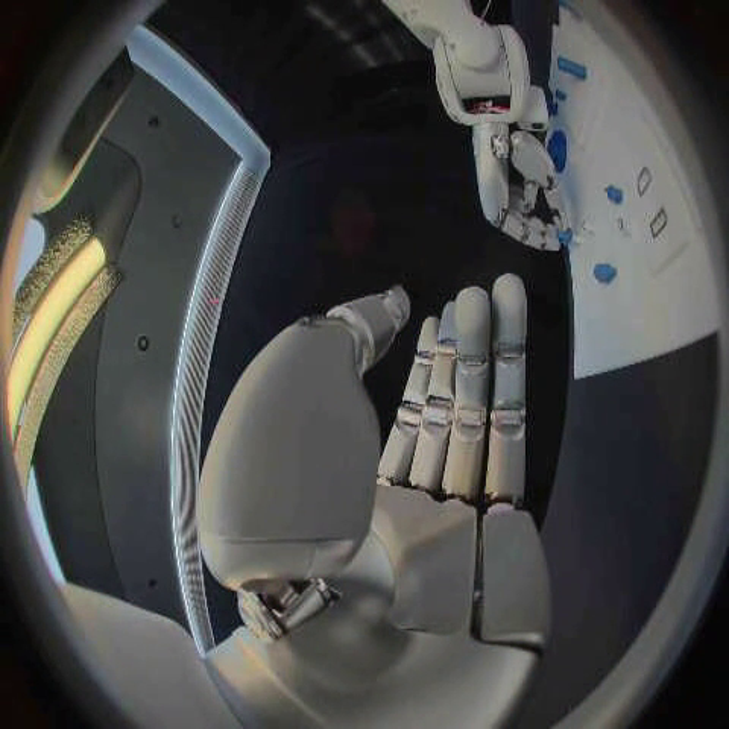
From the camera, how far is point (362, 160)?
Around 0.939 m
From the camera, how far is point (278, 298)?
Around 0.987 m
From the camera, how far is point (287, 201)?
Around 1.127 m
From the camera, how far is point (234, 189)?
Around 1.226 m
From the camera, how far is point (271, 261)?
Around 1.069 m
